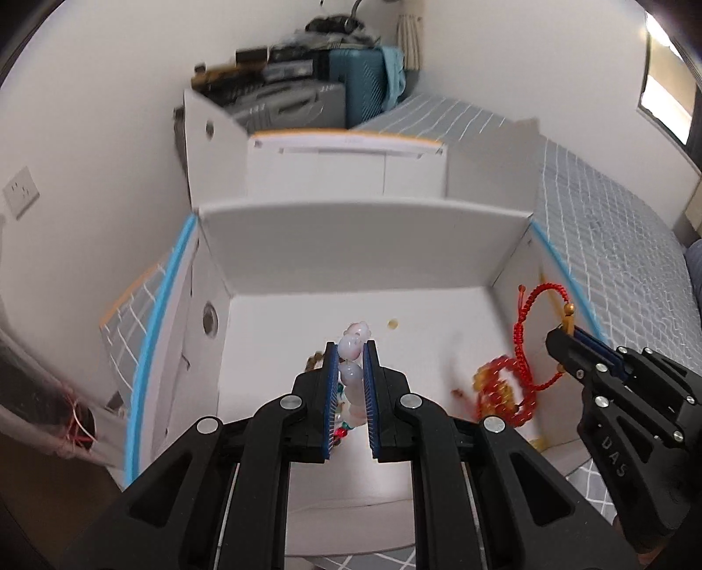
Seen from the camera, the spot at <450, 164> lies at a depth of 41.6 cm.
The camera sees the spot at <238, 203> at a depth of 20.3 cm.
The straight-line distance between the open white cardboard box seen at <365, 231> and the teal suitcase seen at <368, 83> is 75.0 cm.
Measured from the camera, the teal suitcase seen at <368, 83> is 68.0 cm away.
The open white cardboard box seen at <365, 231> is at a depth of 23.8 cm.
